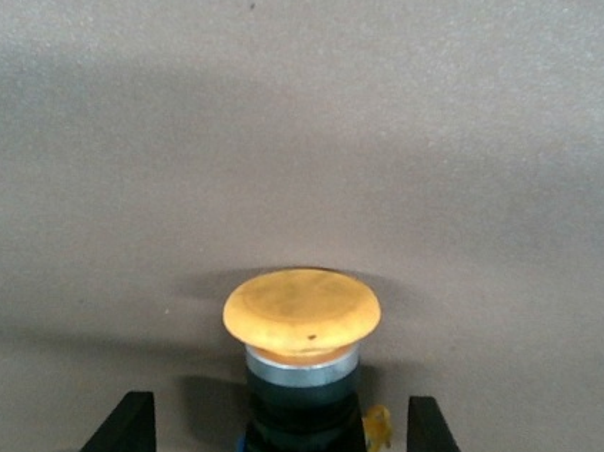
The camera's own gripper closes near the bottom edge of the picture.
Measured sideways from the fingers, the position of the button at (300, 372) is 0.7cm right.
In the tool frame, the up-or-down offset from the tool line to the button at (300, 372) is 3.1cm up.
